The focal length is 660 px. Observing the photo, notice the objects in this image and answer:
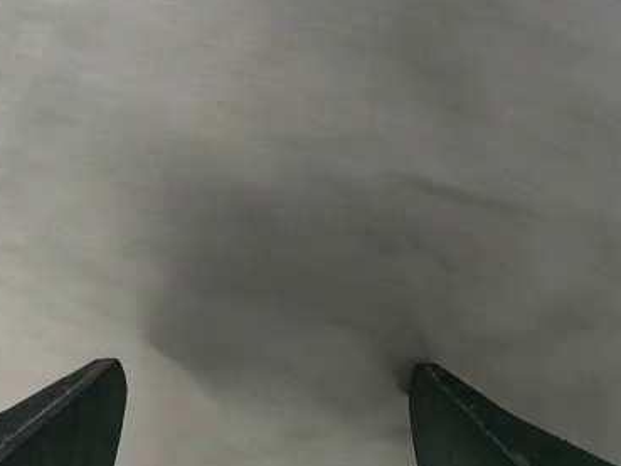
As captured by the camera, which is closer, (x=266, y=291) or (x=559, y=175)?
(x=559, y=175)

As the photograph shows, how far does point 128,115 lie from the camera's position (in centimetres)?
13.7

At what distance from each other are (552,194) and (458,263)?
0.022 m

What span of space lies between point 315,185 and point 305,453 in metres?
0.067

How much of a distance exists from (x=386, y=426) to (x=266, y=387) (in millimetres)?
29

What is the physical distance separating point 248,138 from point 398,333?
51mm

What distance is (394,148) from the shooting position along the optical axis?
0.416 feet

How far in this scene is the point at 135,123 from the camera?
138 millimetres

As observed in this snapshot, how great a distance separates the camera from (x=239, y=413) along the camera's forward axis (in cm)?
15.7

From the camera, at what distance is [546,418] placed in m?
0.138

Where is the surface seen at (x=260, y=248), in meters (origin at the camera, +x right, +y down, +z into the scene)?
(-0.011, 0.003, 0.141)

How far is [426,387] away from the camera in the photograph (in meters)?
0.130

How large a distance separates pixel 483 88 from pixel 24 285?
0.378 feet

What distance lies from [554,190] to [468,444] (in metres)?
0.051

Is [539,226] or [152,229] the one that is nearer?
[539,226]

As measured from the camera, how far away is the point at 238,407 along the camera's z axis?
0.515 feet

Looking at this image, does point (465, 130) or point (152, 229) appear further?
point (152, 229)

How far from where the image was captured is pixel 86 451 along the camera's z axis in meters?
0.118

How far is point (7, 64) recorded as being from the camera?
14.0cm

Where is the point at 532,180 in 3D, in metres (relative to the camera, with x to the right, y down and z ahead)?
(0.041, -0.009, 0.123)

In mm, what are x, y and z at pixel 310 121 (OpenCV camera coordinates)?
(0, -21, 129)
